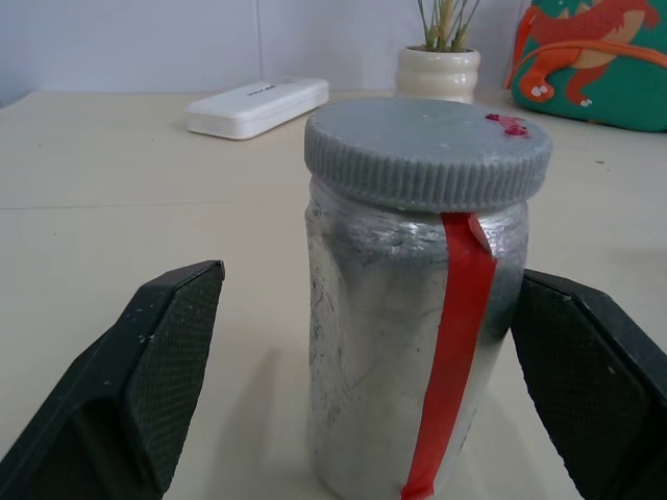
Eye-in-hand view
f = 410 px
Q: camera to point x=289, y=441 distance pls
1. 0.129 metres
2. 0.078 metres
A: 1.
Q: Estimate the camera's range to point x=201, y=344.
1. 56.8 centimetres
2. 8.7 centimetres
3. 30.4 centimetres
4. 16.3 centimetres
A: 2.
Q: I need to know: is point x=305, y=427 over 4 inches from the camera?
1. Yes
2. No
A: 1.
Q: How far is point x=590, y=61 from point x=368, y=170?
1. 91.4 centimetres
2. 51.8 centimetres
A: 2.
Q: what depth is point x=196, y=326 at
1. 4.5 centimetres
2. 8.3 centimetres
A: 2.
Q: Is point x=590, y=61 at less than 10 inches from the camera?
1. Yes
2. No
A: 2.
